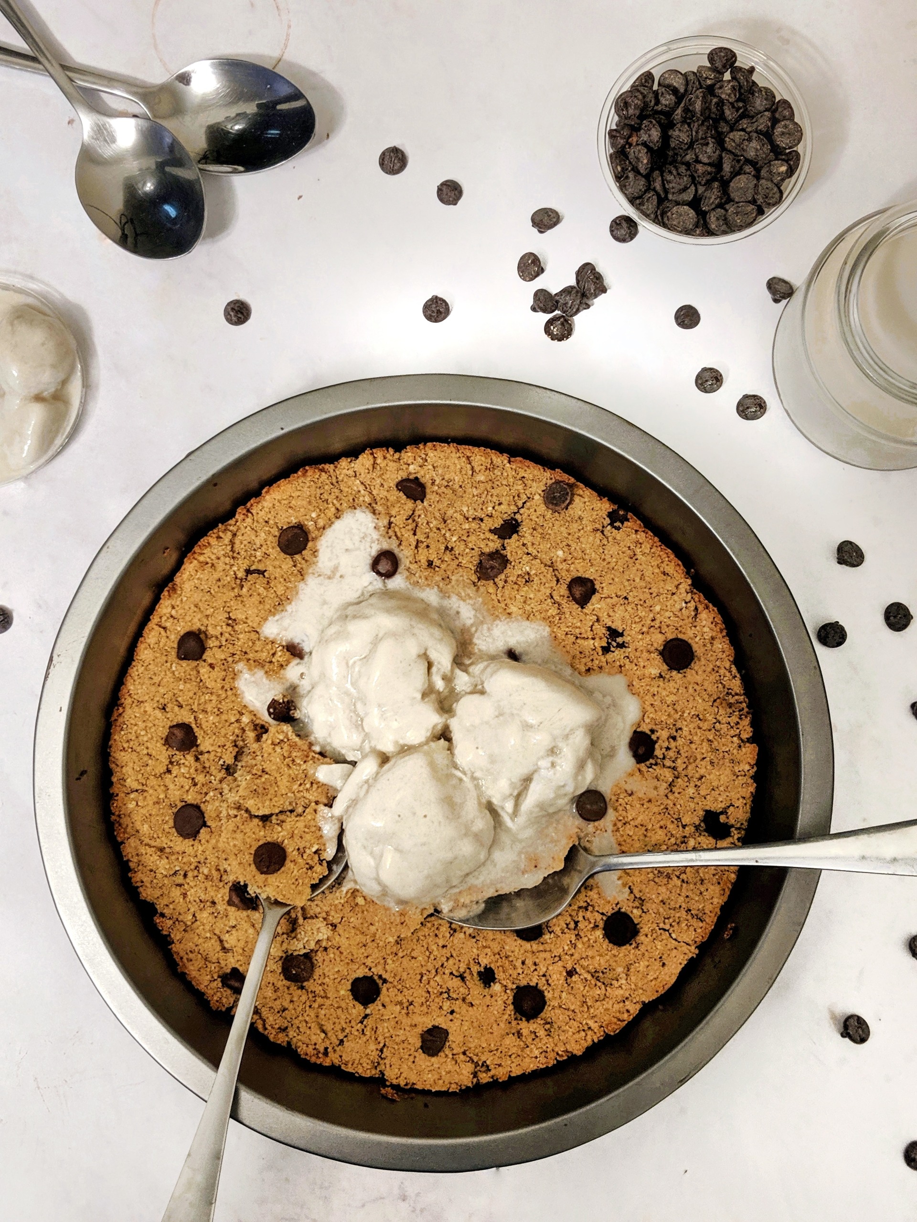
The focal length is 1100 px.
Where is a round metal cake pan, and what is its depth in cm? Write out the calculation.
Pixel: (346, 1096)
Edges: (358, 382), (505, 1164)
Size in the image = √((505 − 358)² + (1164 − 382)²) = 796 px
True size ≈ 24.8 cm
Distance from the camera = focal length × true size / size in the image = 1100 × 24.8 / 796 = 34.3 cm
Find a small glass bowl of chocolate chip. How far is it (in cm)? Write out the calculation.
Pixel: (703, 140)
Edges: (598, 134), (811, 147)
Size in the image = √((811 − 598)² + (147 − 134)²) = 213 px
True size ≈ 6.8 cm
Distance from the camera = focal length × true size / size in the image = 1100 × 6.8 / 213 = 35.1 cm
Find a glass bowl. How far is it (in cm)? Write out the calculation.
Pixel: (686, 61)
Edges: (647, 51), (786, 208)
Size in the image = √((786 − 647)² + (208 − 51)²) = 210 px
True size ≈ 6.8 cm
Distance from the camera = focal length × true size / size in the image = 1100 × 6.8 / 210 = 35.6 cm
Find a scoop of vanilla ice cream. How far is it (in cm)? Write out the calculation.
Pixel: (412, 825)
Edges: (402, 752), (424, 904)
Size in the image = √((424 − 402)² + (904 − 752)²) = 154 px
True size ≈ 4.4 cm
Distance from the camera = focal length × true size / size in the image = 1100 × 4.4 / 154 = 31.4 cm
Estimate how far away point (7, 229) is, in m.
0.372
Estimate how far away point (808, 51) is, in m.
0.369
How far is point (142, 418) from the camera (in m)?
0.369
